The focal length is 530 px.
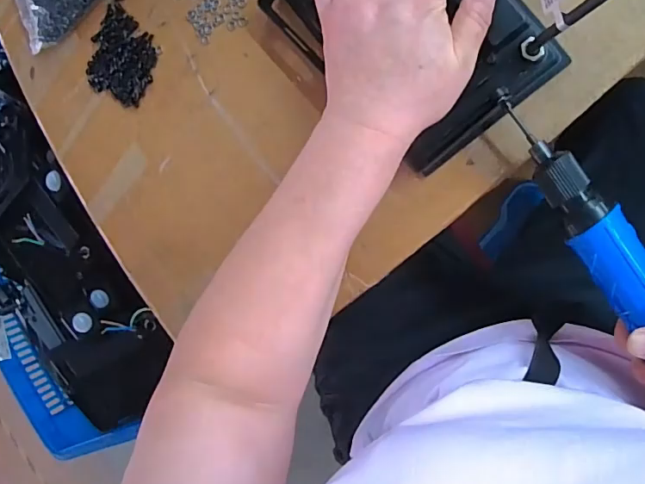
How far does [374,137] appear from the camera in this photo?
0.302 meters

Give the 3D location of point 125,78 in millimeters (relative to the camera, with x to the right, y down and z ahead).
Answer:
(-184, -142, 445)

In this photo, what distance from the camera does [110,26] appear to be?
1.453 feet

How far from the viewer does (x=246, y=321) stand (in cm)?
29.6

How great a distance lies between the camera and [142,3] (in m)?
0.430

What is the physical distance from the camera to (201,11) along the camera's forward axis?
40.7 centimetres

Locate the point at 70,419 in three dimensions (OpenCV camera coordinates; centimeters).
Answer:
(-42.8, 29.8, 78.3)

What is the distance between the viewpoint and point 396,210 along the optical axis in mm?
377

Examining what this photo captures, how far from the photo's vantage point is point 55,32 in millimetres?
452

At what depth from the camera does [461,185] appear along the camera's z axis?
35.9 centimetres

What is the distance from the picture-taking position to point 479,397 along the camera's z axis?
0.317m

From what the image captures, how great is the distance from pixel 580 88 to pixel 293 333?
0.247 meters

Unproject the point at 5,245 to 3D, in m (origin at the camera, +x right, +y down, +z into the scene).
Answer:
(-0.442, 0.014, 0.642)
